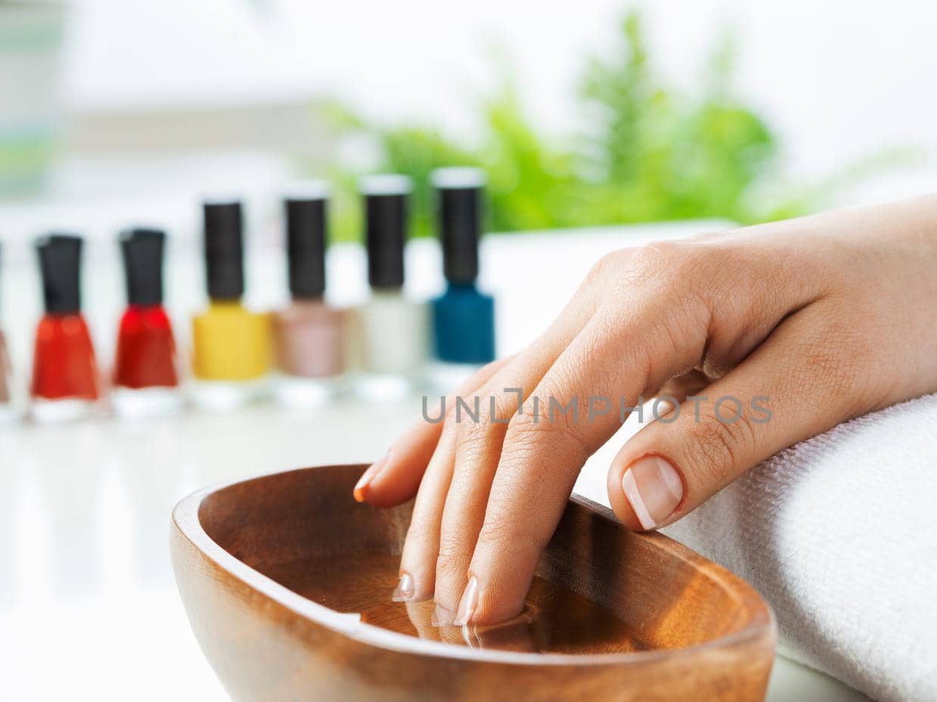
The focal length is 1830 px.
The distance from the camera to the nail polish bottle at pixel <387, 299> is 64 cm.
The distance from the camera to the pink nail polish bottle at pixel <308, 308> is 64 cm.
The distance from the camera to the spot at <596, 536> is 40 cm.
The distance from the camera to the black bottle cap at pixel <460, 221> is 64 cm.
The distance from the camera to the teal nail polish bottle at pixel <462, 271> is 65 cm.
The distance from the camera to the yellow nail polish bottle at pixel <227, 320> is 63 cm.
